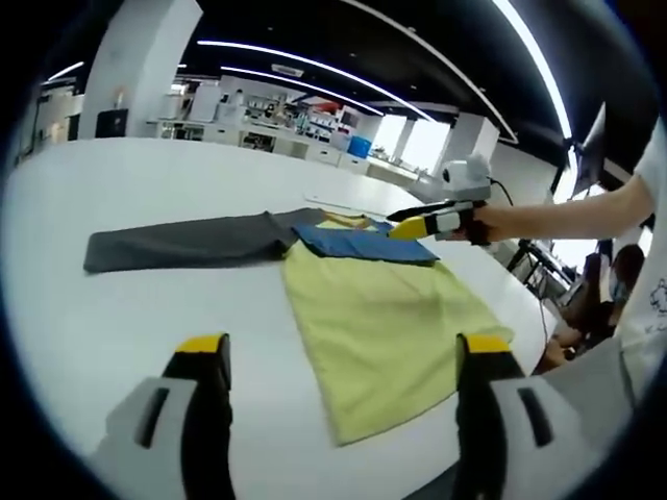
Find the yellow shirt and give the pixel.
(391,333)

